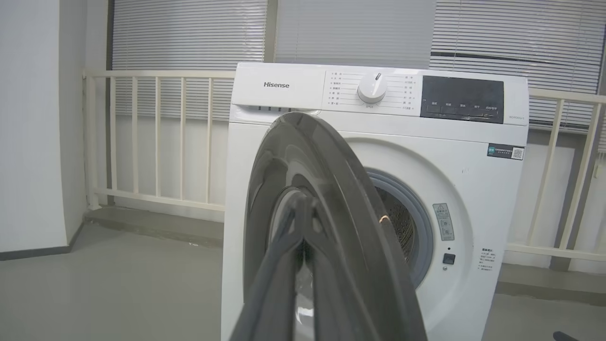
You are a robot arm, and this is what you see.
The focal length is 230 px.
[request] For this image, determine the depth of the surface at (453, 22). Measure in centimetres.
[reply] 113 centimetres
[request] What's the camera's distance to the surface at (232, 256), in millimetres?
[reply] 528 millimetres
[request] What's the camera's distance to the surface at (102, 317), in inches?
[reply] 32 inches
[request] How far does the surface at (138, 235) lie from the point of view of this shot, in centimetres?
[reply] 149 centimetres
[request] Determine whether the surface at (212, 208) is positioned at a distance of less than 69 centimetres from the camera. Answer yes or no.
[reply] no
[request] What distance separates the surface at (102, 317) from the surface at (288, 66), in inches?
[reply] 42 inches
